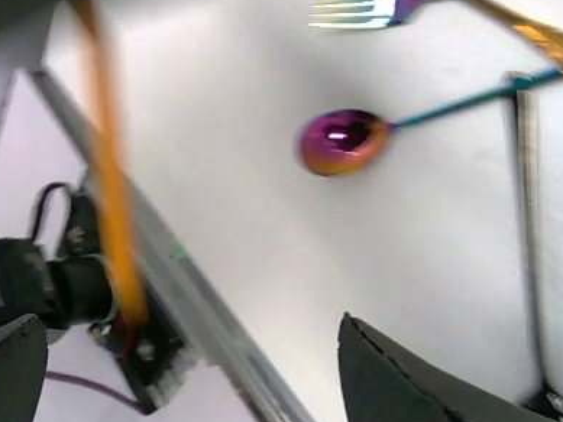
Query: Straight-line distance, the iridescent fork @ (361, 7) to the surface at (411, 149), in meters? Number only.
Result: 0.091
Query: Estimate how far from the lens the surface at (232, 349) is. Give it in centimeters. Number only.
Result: 45.0
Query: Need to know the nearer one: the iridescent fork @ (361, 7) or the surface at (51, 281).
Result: iridescent fork @ (361, 7)
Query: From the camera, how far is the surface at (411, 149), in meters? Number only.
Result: 0.334
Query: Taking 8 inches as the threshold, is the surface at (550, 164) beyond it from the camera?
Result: Yep.
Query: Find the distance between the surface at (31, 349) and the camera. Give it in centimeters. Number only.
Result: 12.8
